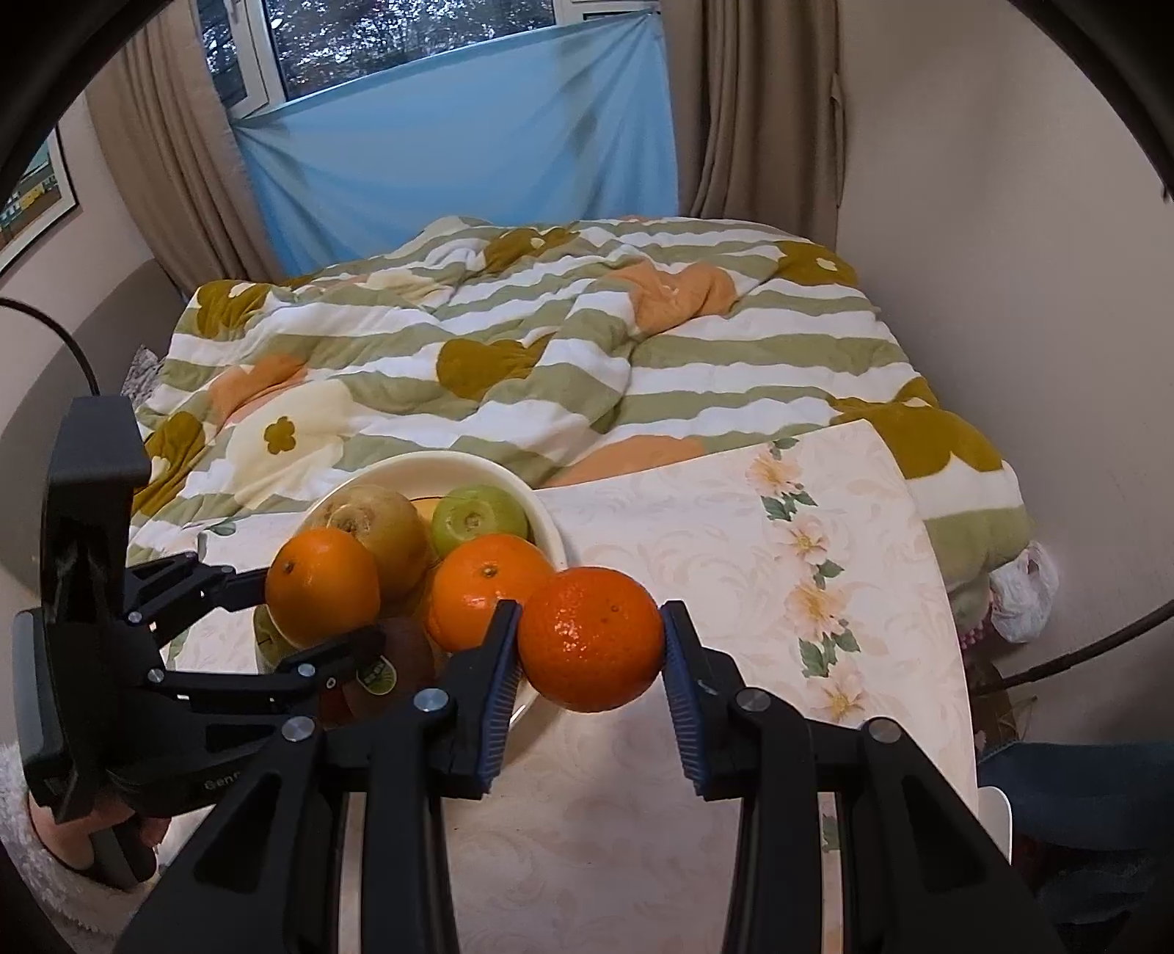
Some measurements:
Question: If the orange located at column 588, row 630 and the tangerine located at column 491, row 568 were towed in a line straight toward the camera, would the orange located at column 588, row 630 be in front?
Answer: Yes

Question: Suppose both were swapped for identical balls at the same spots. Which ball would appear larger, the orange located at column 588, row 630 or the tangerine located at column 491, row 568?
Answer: The orange

